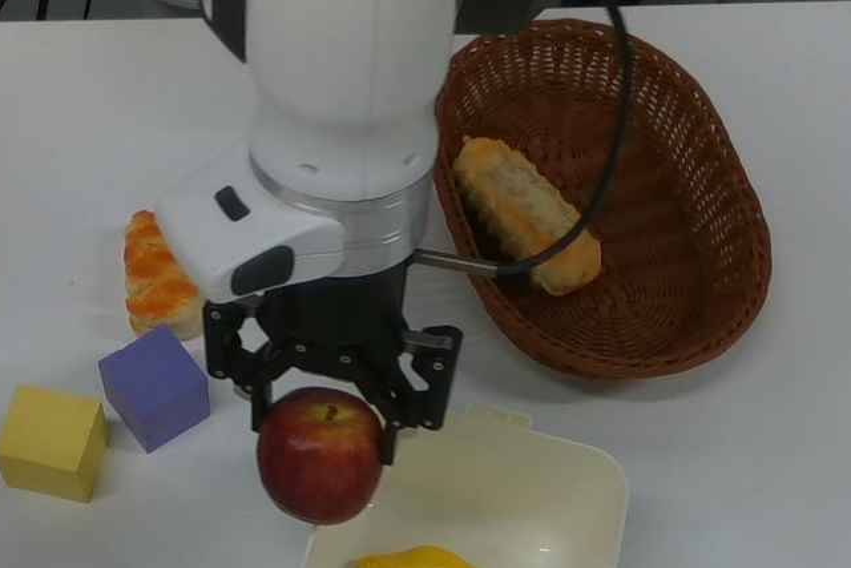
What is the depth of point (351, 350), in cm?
63.5
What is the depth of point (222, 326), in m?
0.65
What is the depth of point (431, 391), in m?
0.64
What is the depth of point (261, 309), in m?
0.64
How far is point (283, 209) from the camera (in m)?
0.53
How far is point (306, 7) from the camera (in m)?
0.45
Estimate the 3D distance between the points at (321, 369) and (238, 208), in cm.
14.2
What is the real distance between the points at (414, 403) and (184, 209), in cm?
19.3
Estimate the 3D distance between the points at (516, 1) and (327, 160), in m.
0.13
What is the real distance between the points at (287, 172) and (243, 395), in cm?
20.7
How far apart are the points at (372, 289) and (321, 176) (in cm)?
8.0
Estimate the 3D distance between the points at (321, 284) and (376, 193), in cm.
6.7
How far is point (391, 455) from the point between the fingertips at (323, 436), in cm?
4.5
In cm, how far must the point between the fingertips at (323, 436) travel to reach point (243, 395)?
5.7
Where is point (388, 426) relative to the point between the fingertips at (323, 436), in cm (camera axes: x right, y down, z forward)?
3.7, -0.5, -4.5
